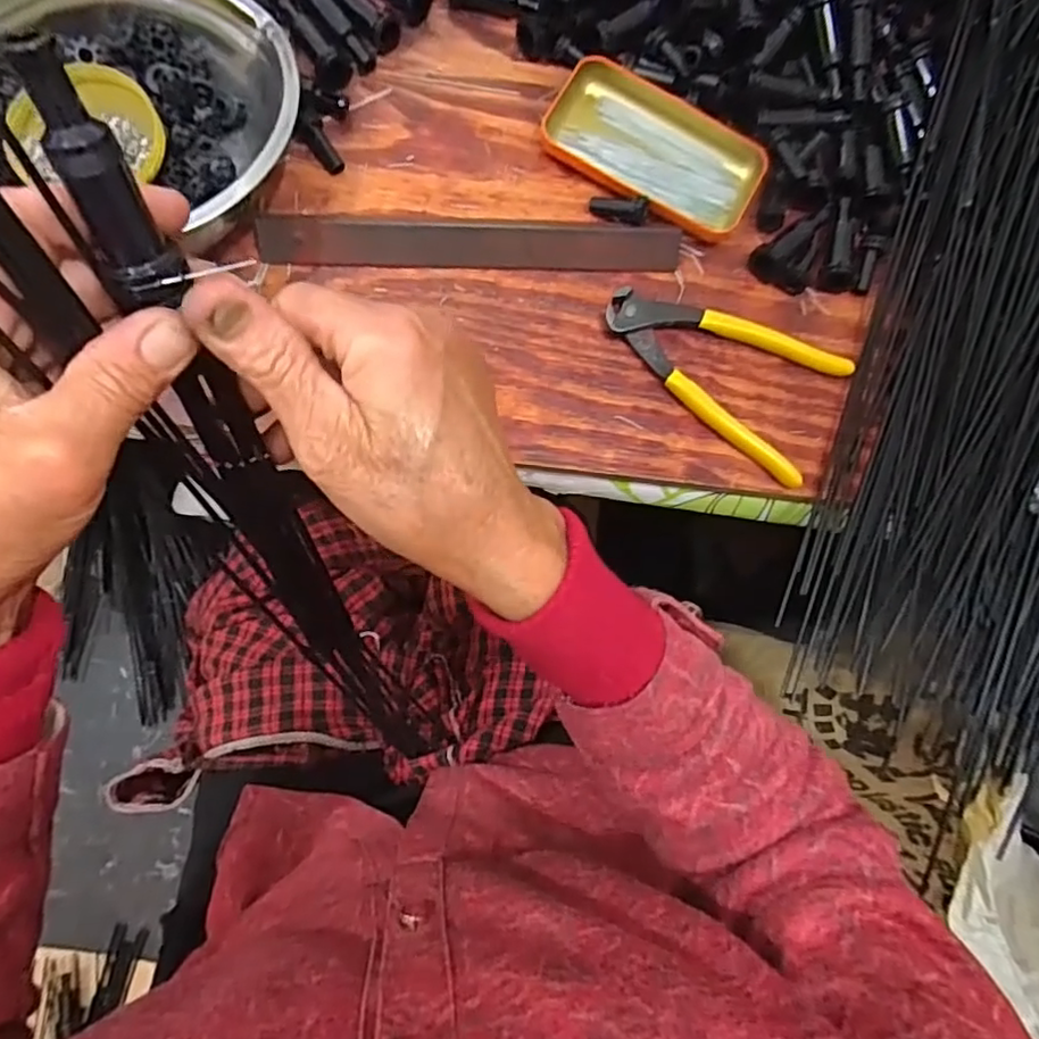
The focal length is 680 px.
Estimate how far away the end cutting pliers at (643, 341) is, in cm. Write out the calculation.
Edge pixels: (620, 289), (799, 488)
Real size parallel to the image plane ≈ 17.2 cm
Size in pixels = √((799 − 620)² + (488 − 289)²) = 268 px
Distance = focal length × real size ÷ size in pixels = 680 × 17.2 ÷ 268 = 43.6 cm
